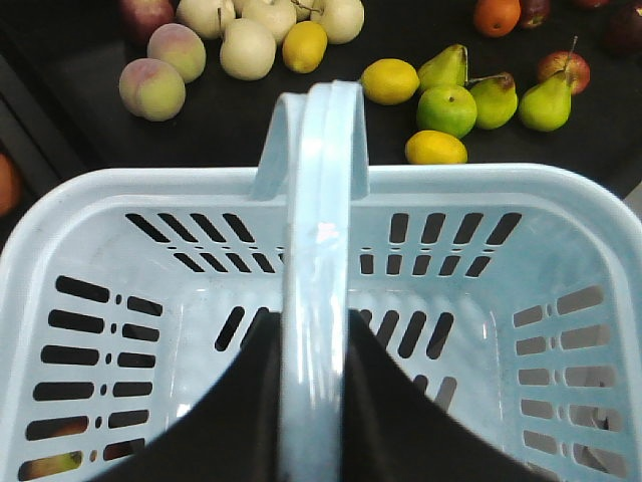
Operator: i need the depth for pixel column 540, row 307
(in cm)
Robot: 27.6 centimeters
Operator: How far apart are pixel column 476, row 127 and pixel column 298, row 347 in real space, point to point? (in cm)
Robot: 70.1 centimeters
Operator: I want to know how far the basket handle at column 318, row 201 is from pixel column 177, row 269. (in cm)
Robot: 23.5 centimeters
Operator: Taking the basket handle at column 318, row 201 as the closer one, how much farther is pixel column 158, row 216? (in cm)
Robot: 14.5 centimeters
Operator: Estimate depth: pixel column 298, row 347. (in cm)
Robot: 9.4 centimeters
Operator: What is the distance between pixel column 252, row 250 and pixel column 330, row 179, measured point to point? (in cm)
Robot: 20.0 centimeters
